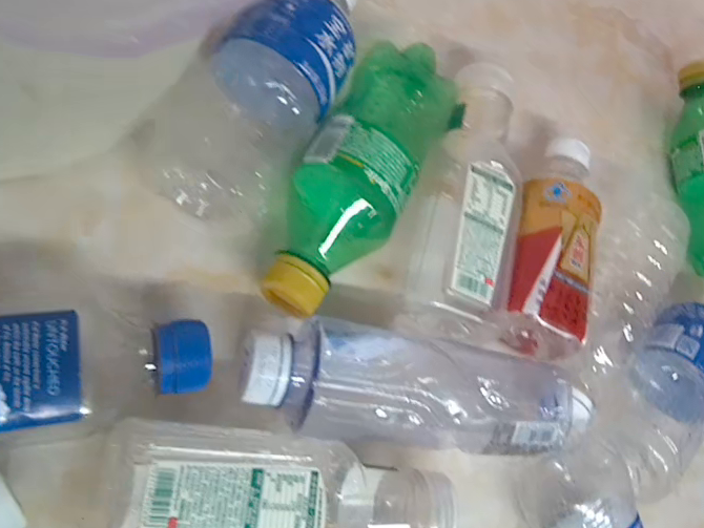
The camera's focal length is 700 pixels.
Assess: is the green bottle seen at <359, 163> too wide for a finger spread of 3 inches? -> No
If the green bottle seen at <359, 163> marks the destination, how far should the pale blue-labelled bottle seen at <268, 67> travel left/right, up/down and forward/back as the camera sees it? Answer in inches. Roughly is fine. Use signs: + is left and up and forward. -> (-2, -2, 0)
